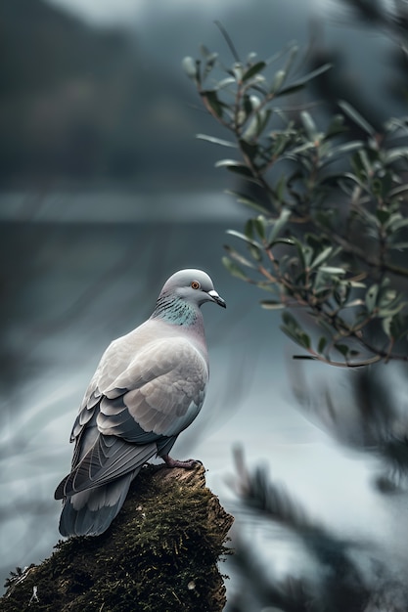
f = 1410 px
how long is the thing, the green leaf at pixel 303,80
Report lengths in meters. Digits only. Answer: 0.06
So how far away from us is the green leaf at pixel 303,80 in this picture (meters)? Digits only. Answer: 1.26
